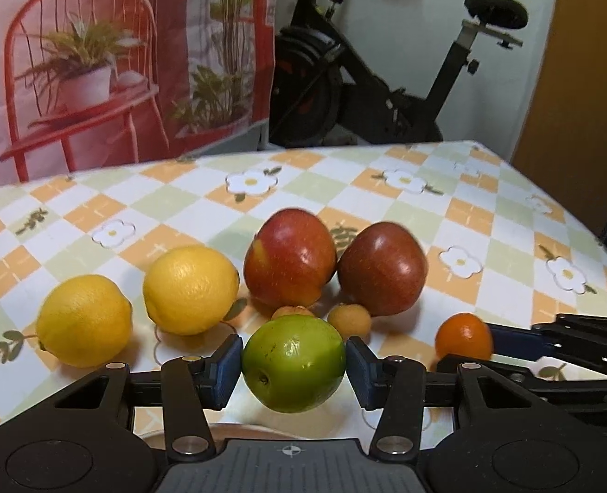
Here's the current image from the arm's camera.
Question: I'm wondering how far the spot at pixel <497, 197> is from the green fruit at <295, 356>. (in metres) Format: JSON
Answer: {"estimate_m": 0.382}

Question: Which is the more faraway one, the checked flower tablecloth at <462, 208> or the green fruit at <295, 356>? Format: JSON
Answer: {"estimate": "checked flower tablecloth"}

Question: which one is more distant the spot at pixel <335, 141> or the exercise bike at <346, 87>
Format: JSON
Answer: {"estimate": "spot at pixel <335, 141>"}

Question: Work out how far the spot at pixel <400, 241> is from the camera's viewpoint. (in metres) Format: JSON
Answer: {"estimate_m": 0.216}

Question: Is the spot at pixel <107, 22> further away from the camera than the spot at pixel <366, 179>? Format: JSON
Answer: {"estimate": true}

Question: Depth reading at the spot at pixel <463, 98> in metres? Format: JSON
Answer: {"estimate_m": 1.177}

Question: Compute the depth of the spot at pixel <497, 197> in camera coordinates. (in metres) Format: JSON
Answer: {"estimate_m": 0.395}

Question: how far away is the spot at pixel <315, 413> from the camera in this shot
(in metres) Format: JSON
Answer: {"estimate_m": 0.183}

